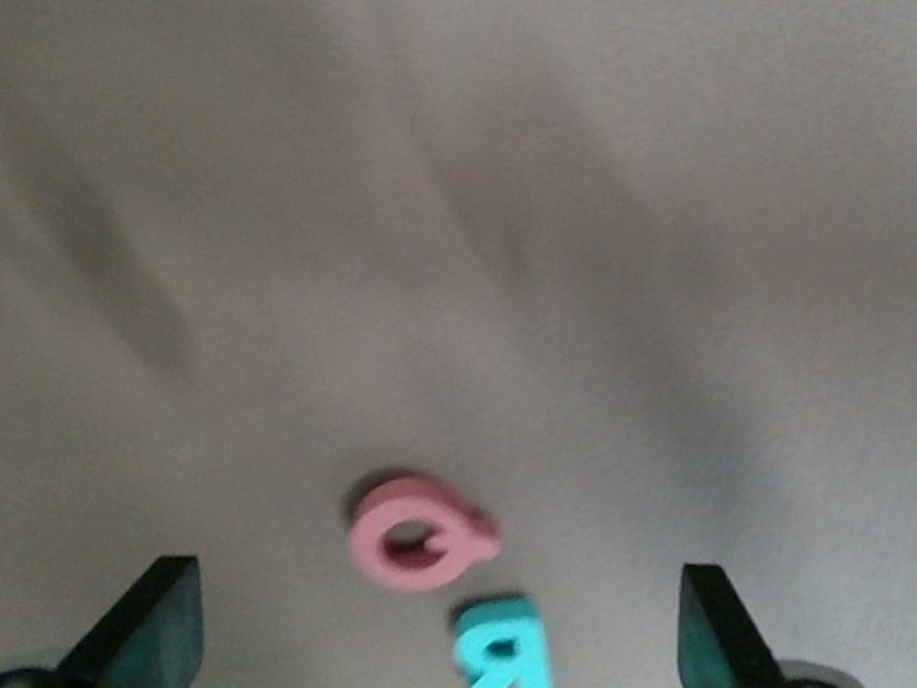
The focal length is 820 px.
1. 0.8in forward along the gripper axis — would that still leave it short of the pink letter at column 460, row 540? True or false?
True
